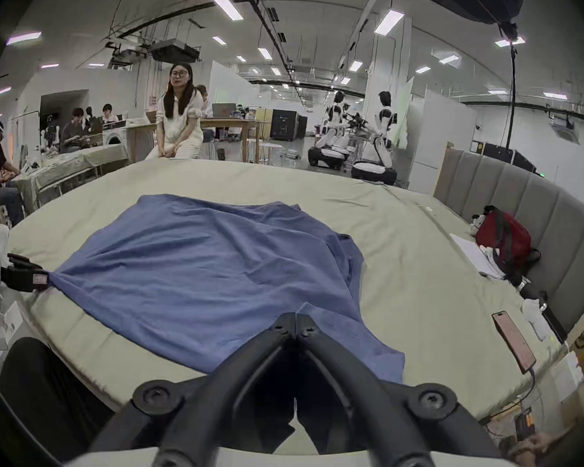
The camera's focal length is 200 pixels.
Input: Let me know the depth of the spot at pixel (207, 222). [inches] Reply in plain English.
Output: Along the camera's viewing axis, the spot at pixel (207, 222) is 17.7 in out.
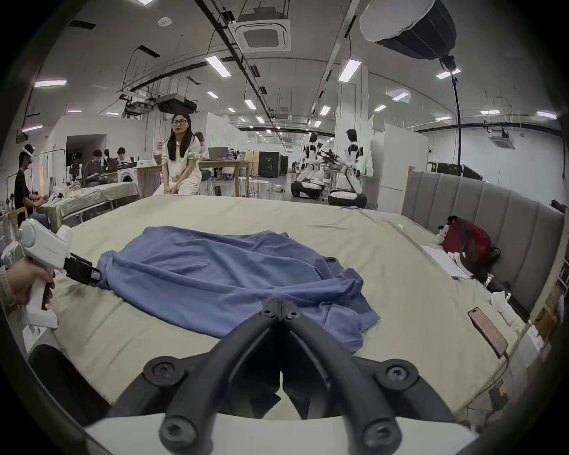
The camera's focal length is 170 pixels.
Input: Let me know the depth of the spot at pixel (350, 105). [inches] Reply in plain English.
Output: Along the camera's viewing axis, the spot at pixel (350, 105) is 182.3 in out.
